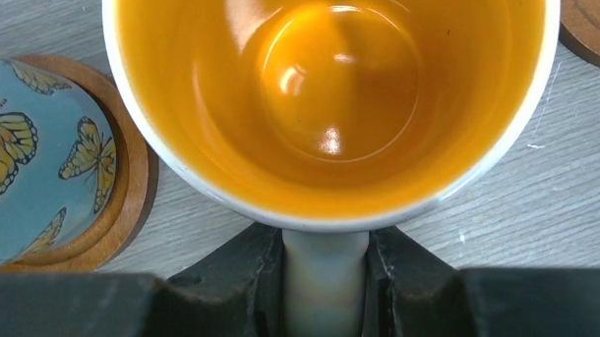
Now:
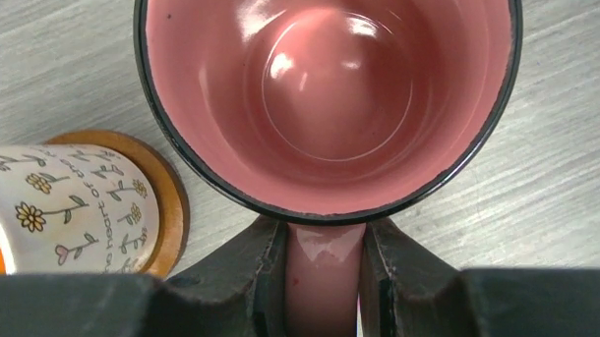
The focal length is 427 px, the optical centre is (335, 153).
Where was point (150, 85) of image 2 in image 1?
moved
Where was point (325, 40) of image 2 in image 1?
moved
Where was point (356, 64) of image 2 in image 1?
moved
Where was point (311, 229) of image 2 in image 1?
moved
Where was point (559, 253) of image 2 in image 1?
out of view
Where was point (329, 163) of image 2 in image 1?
moved
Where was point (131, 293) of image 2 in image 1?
on the gripper
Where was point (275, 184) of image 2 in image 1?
moved
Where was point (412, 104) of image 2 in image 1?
moved
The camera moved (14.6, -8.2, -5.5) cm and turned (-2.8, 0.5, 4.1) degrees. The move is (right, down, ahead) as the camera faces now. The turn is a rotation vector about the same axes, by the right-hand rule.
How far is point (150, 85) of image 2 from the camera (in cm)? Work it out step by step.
Match in image 1: it moved, so can't triangulate
Estimated depth ≈ 9.5 cm
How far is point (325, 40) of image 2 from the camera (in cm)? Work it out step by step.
Match in image 1: it moved, so can't triangulate
Estimated depth ≈ 14.3 cm
